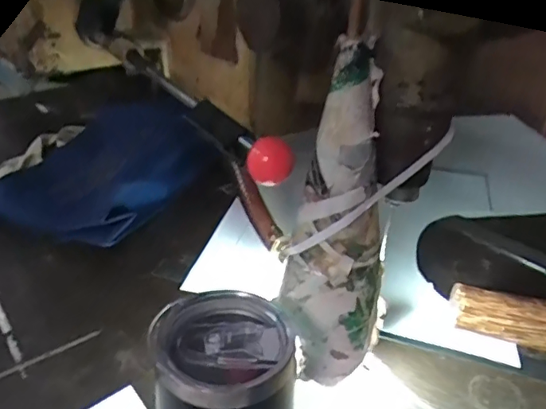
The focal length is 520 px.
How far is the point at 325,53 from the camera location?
0.293m

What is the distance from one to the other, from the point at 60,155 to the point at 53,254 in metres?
0.206

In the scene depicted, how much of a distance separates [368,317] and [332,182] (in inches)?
3.99

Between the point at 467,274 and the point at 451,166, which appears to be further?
the point at 451,166

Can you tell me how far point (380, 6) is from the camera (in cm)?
26.6

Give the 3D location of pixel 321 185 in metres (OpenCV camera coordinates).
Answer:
(0.029, -0.011, 0.306)

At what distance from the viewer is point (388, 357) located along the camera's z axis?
1.432 ft

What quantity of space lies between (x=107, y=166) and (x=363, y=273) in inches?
15.39

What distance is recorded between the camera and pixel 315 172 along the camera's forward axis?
306 millimetres

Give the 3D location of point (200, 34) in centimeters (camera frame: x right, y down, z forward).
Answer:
(-5.4, -12.7, 39.1)

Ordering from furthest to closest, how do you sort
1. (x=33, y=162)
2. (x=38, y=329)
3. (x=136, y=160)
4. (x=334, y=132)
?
(x=33, y=162) > (x=136, y=160) > (x=38, y=329) > (x=334, y=132)

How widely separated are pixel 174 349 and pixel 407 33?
0.688 ft

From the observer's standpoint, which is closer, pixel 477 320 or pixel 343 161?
pixel 343 161

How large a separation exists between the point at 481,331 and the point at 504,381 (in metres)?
0.045

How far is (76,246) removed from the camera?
0.543 meters

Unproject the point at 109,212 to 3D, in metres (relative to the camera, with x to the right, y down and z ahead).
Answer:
(-0.174, 0.008, 0.556)

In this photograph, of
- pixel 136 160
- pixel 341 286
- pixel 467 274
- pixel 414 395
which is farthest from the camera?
pixel 136 160

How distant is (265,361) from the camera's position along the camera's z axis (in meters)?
0.288

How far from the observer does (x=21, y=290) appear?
492 millimetres

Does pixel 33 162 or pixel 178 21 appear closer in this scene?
pixel 178 21

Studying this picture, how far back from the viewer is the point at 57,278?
50.5cm

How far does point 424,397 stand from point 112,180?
15.82 inches

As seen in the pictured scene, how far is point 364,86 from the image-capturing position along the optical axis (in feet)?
0.917
